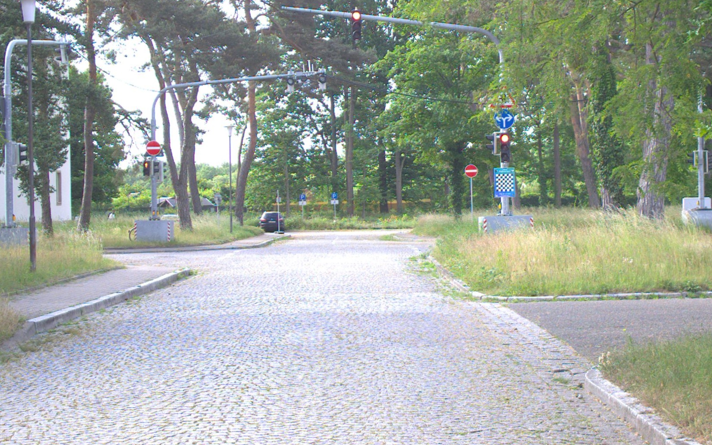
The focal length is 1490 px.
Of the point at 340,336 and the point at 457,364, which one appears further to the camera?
the point at 340,336

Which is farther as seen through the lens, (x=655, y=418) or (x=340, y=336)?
(x=340, y=336)

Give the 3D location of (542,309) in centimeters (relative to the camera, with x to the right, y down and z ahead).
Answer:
(273, 127, 2187)

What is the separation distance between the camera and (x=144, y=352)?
15.9 meters

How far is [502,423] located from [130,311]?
13.4 metres

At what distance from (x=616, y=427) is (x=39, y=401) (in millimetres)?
4749

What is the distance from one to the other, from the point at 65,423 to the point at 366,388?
277 cm

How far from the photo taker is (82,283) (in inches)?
1117

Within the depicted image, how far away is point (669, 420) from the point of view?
1001cm

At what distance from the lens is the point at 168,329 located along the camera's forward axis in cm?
1884

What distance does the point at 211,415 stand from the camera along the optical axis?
36.0 ft

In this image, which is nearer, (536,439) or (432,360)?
(536,439)

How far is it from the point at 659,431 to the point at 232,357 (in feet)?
19.7

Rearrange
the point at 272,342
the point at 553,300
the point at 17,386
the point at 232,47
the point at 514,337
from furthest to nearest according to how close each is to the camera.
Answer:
the point at 232,47 → the point at 553,300 → the point at 514,337 → the point at 272,342 → the point at 17,386

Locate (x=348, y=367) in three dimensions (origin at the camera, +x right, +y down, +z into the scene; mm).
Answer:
(-68, 1361, 14068)

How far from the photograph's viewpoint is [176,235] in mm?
59841

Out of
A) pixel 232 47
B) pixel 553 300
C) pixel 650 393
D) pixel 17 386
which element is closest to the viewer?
pixel 650 393

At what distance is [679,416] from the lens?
10.0m

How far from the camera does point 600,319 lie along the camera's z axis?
63.1ft

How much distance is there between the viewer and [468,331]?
18.1 metres

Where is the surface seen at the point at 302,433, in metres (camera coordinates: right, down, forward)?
(-0.36, 1.41, 10.01)

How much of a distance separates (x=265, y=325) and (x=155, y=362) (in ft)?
14.5

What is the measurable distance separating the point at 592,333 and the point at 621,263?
7663 millimetres
